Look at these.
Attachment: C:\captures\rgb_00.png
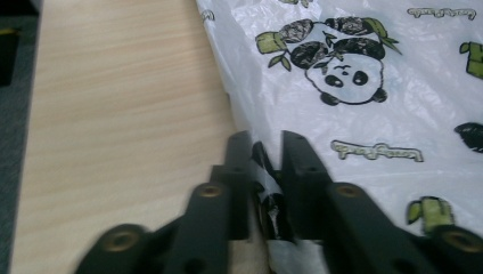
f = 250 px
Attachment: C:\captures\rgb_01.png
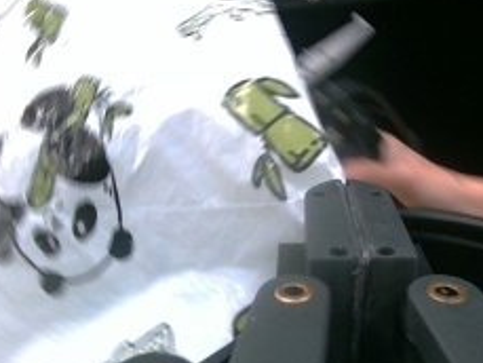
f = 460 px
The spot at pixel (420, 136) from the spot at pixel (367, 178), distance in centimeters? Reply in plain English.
The direct distance between the spot at pixel (420, 136) and the spot at pixel (367, 178) works out to 95.9cm.

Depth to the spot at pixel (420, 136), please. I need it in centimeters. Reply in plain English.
Seen from the camera, the spot at pixel (420, 136) lies at a depth of 118.3cm.

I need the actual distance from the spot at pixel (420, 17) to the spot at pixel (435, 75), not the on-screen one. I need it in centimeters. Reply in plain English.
Going straight from the spot at pixel (420, 17) to the spot at pixel (435, 75) covers 14.3cm.

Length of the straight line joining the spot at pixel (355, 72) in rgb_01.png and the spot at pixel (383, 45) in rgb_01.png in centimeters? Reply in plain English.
Going straight from the spot at pixel (355, 72) in rgb_01.png to the spot at pixel (383, 45) in rgb_01.png covers 10.2cm.

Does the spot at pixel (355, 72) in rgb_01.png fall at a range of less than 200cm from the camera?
yes

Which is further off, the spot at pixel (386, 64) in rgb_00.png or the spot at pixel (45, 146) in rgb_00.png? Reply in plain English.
When the spot at pixel (386, 64) in rgb_00.png and the spot at pixel (45, 146) in rgb_00.png are compared by camera distance, the farther is the spot at pixel (386, 64) in rgb_00.png.

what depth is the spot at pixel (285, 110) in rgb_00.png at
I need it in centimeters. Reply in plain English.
The distance between the lens and the spot at pixel (285, 110) in rgb_00.png is 12.1cm.

